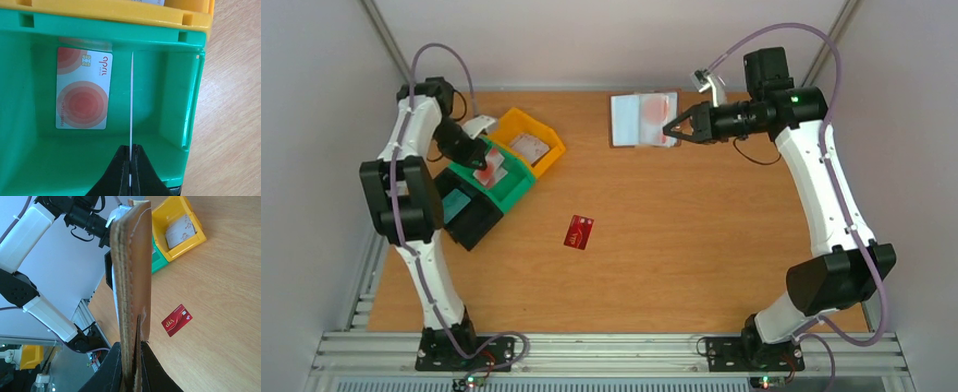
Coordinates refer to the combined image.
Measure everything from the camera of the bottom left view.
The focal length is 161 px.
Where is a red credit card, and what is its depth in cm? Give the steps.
Pixel: (176, 319)
Opposite edges: (165, 329), (187, 311)
Size in pixels = √((187 − 165)² + (329 − 311)²) = 28 px
Physical size ≈ 8.4 cm
Distance from the camera = focal length × physical size / size in pixels = 161 × 8.4 / 28 = 48.3 cm
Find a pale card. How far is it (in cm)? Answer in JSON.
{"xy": [180, 230], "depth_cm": 49.3}
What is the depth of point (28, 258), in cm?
66.4
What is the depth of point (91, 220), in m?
0.447
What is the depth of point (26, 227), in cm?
37.7
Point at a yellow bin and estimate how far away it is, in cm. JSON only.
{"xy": [179, 212], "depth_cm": 51.4}
